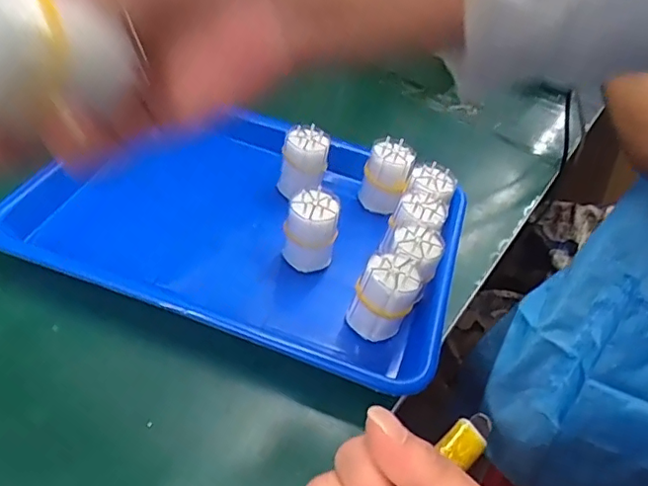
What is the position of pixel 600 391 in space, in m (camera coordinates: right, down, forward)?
(0.316, 0.170, 0.646)

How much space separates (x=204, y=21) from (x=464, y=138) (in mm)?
452

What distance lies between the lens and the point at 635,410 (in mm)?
640

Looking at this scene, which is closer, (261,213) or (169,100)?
(169,100)

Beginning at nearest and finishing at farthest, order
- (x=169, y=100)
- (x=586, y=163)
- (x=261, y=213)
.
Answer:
(x=169, y=100) → (x=261, y=213) → (x=586, y=163)

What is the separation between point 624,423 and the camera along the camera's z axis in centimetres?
64.9

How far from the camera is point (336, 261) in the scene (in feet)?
1.51

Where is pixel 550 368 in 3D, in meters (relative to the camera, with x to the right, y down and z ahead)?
(0.277, 0.154, 0.689)

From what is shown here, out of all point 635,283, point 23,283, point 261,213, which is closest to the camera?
point 23,283

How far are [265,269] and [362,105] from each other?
230 mm

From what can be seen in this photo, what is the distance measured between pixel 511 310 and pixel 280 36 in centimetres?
60.9

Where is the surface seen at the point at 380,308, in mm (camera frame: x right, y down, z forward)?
(39, 45, 383)

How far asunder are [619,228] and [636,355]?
14.6 cm

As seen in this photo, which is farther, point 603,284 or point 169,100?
point 603,284

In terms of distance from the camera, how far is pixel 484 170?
65.6cm

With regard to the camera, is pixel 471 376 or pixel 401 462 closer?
pixel 401 462

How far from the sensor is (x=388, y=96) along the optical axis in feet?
1.81

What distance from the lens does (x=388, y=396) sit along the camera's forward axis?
35.9 centimetres

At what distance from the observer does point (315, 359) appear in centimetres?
36.4

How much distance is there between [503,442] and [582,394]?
135mm

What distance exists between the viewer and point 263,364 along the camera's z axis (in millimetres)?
377

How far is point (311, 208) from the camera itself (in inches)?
16.27

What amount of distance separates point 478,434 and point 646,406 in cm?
49.3
